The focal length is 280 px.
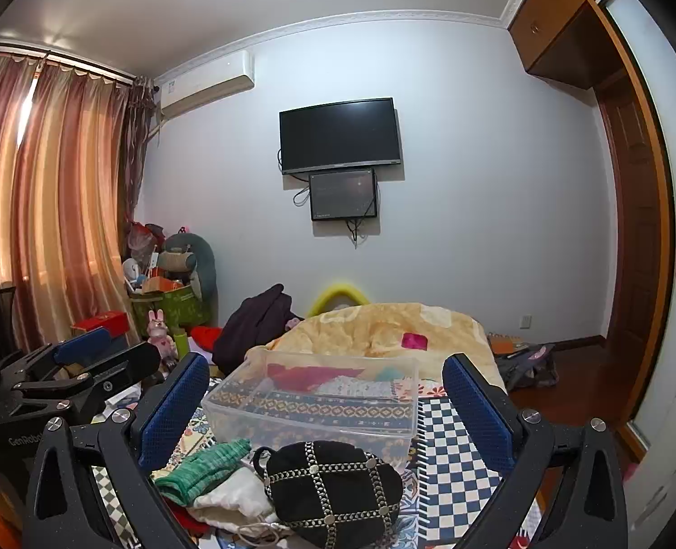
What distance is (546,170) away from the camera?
4.583 feet

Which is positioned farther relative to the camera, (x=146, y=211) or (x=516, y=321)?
(x=146, y=211)

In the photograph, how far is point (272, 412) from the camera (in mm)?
384

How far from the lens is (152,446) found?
0.058 meters

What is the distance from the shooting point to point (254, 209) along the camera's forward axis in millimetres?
1784

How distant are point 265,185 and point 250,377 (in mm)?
1576

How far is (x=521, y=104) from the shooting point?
1339mm

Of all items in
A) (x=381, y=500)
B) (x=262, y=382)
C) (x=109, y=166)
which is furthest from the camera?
(x=109, y=166)

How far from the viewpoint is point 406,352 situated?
2.518ft

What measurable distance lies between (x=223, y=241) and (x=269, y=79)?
4.098ft

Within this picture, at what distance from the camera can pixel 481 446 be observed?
2.89 inches

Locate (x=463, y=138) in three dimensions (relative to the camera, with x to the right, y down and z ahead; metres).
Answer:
(0.798, -0.855, 1.475)

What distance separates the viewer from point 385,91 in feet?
4.927

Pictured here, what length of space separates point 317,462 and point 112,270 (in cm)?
197.3

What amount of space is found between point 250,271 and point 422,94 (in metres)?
1.667

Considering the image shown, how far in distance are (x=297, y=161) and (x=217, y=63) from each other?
1.108 m

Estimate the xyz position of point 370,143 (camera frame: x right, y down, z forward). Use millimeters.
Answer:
(202, -779, 1521)

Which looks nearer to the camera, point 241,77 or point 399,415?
point 399,415

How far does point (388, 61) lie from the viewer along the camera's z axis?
4.767ft

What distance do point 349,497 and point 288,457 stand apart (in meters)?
0.066

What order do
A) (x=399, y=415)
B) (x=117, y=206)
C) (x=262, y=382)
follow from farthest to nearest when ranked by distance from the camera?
1. (x=117, y=206)
2. (x=262, y=382)
3. (x=399, y=415)

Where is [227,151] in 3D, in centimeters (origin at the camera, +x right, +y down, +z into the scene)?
(-78.2, -88.9, 174.6)

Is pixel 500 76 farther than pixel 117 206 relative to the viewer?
No
